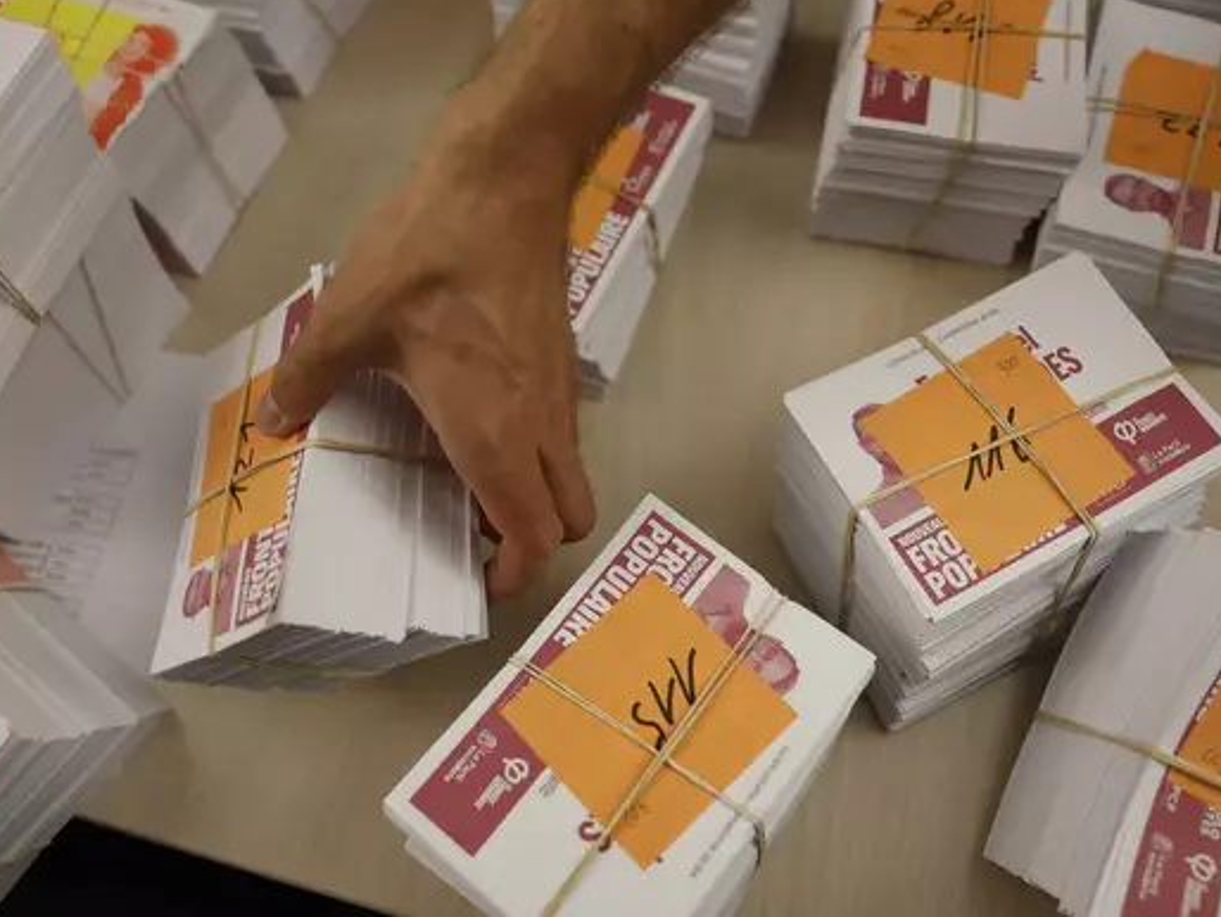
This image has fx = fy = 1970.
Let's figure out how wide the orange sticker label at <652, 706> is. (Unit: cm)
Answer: Something like 8.2 centimeters.
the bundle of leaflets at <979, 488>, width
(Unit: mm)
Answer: That'd be about 128 millimeters.
